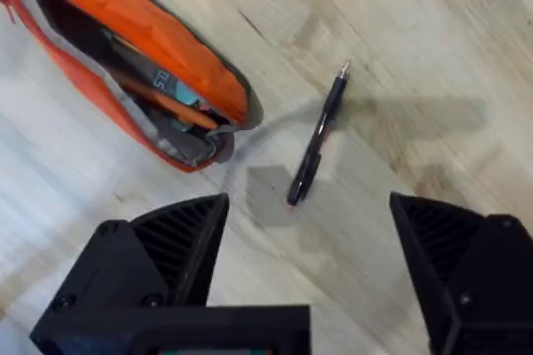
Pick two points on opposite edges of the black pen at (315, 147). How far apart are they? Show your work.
Actual size ≈ 14.1 cm
Opposite edges: (292, 205), (350, 65)
Apparent size = sqrt((350 - 292)^2 + (205 - 65)^2) = 152 px
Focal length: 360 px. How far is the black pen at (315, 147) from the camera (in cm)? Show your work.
Distance from the camera = focal length * actual size / apparent size = 360 * 14.1 / 152 = 33.4 cm
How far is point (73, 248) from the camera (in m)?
0.37
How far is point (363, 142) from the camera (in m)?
0.34
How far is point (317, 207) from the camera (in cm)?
35.4
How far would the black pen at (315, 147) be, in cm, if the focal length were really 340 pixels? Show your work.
Distance from the camera = focal length * actual size / apparent size = 340 * 14.1 / 152 = 31.5 cm
